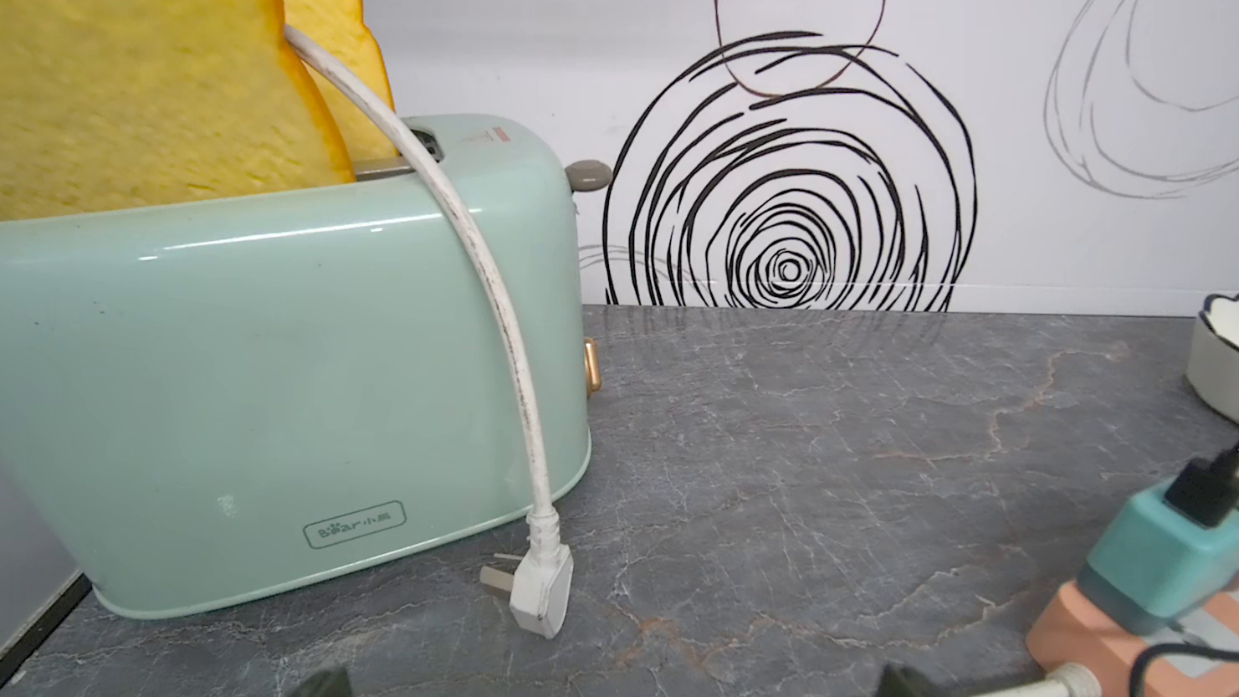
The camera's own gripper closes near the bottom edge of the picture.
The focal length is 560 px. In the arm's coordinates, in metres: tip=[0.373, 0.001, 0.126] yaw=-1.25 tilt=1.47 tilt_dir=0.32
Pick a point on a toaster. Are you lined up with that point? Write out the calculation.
Toaster: pixel (248, 355)
Going straight down, the gripper lands: below the picture
Gap right in the picture ≈ -0.121 m
Gap up in the picture ≈ 0.109 m
Picture right, in the arm's axes = (cos(yaw), sin(yaw)) = (cos(-1.25), sin(-1.25)) = (0.315, -0.949)
Picture up, in the arm's axes = (-sin(yaw), cos(yaw)) = (0.949, 0.315)
Move = gap right × picture right + gap up × picture up = -0.121 × (0.315, -0.949) + 0.109 × (0.949, 0.315) = (0.065, 0.149) m
Target = tip + move = (0.373, 0.001) + (0.065, 0.149) = (0.438, 0.150) m
Length of the move = √(0.065² + 0.149²) = 0.163 m
Lined up (within 0.02 m)? 0.163 ≥ 0.02, so no
